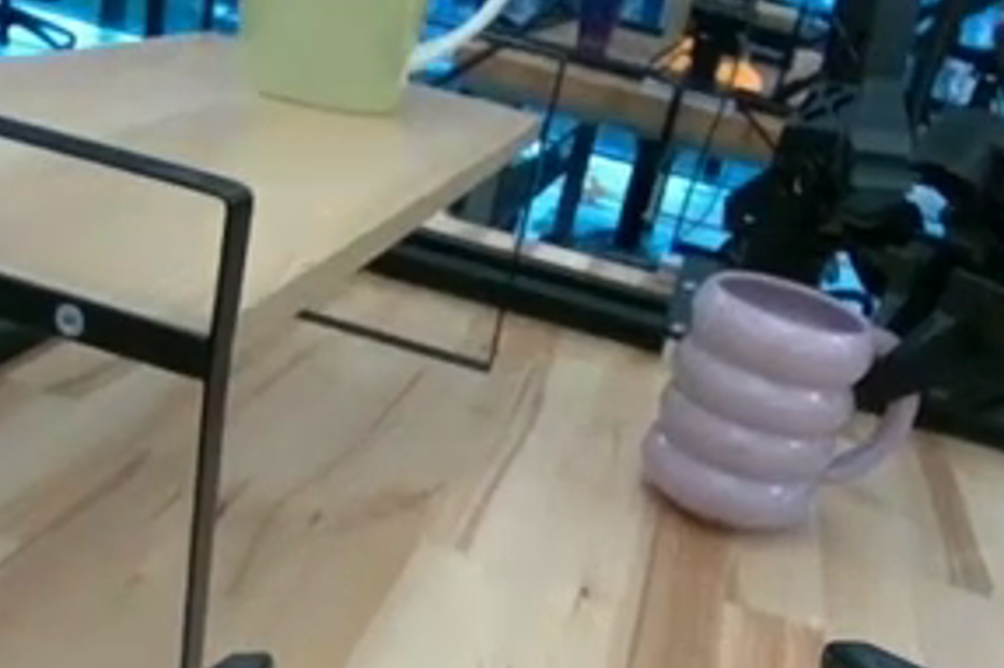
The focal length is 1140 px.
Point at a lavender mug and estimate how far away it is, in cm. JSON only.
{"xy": [781, 351], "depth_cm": 50.7}
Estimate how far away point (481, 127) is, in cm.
54.9
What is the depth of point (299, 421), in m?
0.563
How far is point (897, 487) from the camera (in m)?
0.645
